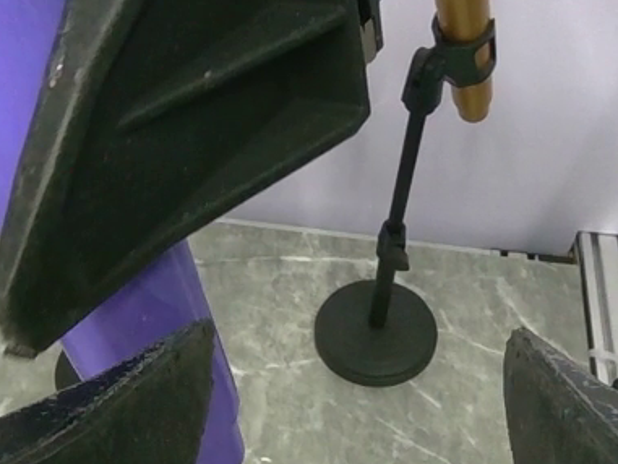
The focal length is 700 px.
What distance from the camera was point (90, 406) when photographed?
9.8 cm

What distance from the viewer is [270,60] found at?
0.422 ft

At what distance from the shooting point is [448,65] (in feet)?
1.510

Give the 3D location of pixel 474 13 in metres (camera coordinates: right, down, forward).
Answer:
(0.103, -0.135, 0.428)

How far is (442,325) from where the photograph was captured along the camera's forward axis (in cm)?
66.8

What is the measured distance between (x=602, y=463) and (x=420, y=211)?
2.288ft

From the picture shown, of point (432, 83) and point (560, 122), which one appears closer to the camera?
point (432, 83)

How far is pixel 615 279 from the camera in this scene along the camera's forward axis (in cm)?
70.1

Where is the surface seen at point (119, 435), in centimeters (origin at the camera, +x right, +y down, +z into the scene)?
(-2.6, 2.9, 10.0)

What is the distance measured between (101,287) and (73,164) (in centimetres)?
2.1

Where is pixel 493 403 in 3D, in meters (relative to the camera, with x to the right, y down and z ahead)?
(0.165, 0.152, 0.606)

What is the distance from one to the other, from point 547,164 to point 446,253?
13.8cm

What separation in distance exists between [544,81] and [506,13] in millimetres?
79

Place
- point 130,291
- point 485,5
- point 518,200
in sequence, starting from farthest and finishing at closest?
point 518,200 > point 485,5 > point 130,291

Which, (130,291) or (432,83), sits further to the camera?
(432,83)

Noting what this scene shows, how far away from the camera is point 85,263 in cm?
11.2

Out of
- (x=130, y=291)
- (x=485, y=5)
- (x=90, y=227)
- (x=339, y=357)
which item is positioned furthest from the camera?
(x=339, y=357)

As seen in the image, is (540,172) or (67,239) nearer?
(67,239)

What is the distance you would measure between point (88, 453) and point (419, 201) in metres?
0.686

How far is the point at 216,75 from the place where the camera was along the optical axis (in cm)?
12.1

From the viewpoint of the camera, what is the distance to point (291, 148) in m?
0.139

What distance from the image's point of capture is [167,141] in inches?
4.73

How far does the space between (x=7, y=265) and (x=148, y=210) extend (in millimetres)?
24
